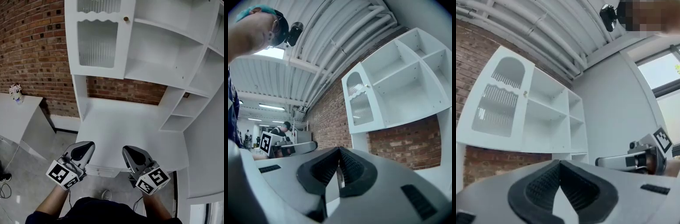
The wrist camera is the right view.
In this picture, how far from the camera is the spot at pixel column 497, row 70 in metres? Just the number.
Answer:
0.410
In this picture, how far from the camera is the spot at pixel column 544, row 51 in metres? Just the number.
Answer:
1.140
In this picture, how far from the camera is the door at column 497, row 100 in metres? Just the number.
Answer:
0.406
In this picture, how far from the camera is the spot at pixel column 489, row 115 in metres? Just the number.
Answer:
0.375
